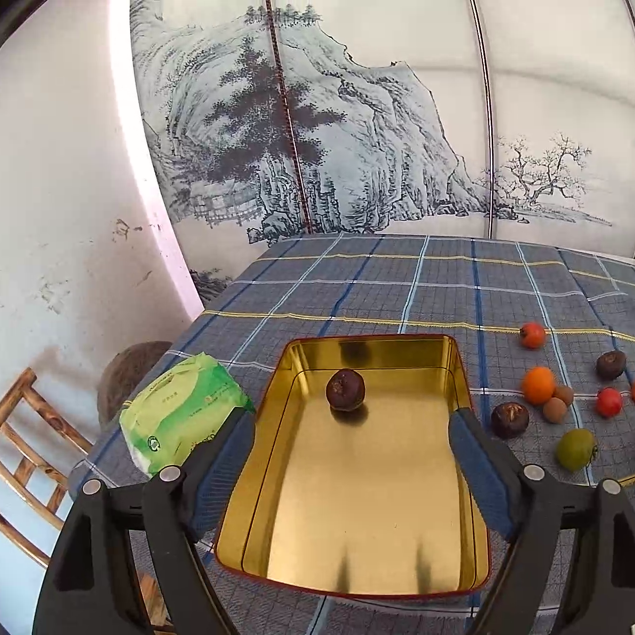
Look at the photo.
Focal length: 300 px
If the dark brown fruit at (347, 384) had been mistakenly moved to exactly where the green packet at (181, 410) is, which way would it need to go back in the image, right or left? right
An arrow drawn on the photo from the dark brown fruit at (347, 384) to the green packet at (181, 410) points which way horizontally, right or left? left
